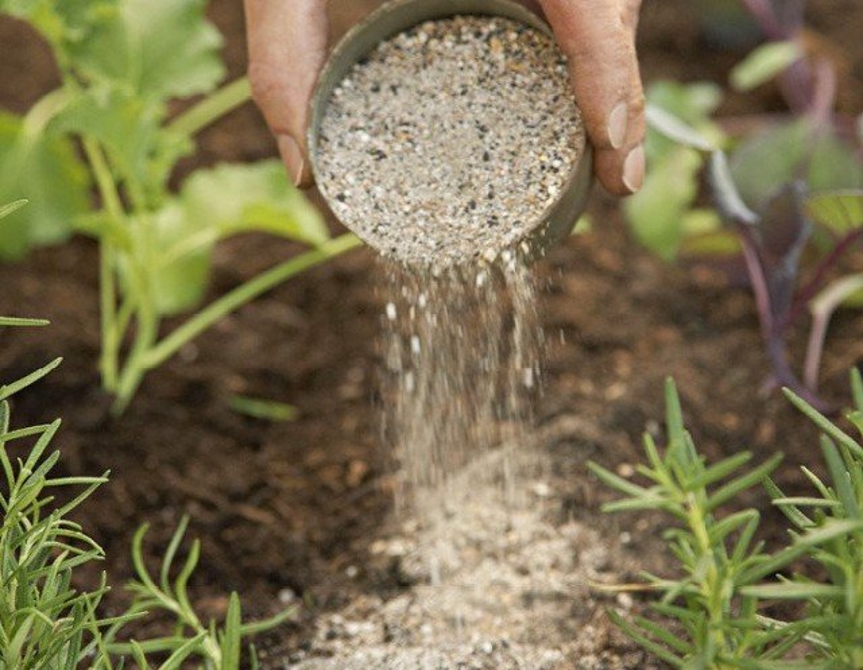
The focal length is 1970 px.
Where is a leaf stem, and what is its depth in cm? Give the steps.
Position in the image: (107, 263)
Edge pixels: (93, 139), (112, 390)
Apparent size = √((112 − 93)² + (390 − 139)²) = 252 px
Real size ≈ 7.8 cm
Distance = focal length × real size / apparent size = 1970 × 7.8 / 252 = 61.0 cm
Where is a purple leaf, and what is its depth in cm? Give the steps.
Position in the image: (782, 244)
Edge pixels: (776, 321), (790, 184)
Apparent size = √((790 − 776)² + (321 − 184)²) = 138 px
Real size ≈ 4.2 cm
Distance = focal length × real size / apparent size = 1970 × 4.2 / 138 = 60.0 cm
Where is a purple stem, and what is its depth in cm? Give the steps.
Position in the image: (773, 325)
Edge pixels: (738, 225), (819, 410)
Apparent size = √((819 − 738)² + (410 − 225)²) = 202 px
Real size ≈ 6.3 cm
Distance = focal length × real size / apparent size = 1970 × 6.3 / 202 = 61.4 cm
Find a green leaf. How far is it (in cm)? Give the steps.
Position in the image: (221, 220)
Edge pixels: (154, 271), (290, 184)
Apparent size = √((290 − 154)² + (271 − 184)²) = 161 px
Real size ≈ 5.2 cm
Distance = focal length × real size / apparent size = 1970 × 5.2 / 161 = 63.6 cm
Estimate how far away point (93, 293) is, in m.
0.673
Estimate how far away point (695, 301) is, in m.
0.673
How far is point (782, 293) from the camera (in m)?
0.610
